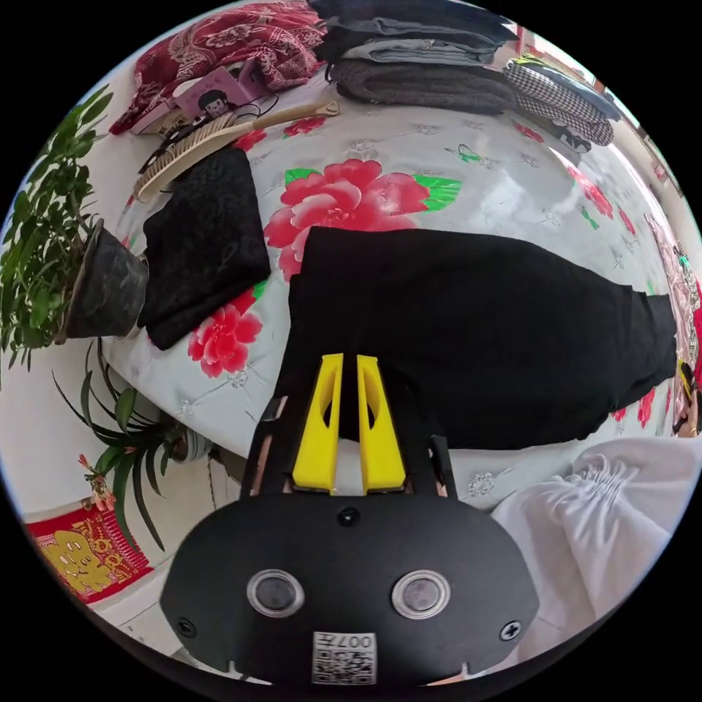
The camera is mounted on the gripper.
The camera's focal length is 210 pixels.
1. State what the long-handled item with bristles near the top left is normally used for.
brushing or sweeping surfaces clean
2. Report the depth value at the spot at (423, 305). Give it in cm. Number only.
17.7
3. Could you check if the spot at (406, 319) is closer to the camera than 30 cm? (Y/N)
Y.
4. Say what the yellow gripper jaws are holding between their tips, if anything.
nothing between the tips
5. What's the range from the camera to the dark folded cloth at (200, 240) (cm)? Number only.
20.5
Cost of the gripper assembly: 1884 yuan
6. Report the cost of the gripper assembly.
The gripper assembly costs 1884 yuan.
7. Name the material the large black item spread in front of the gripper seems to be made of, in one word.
fabric
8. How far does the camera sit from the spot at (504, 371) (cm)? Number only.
15.9
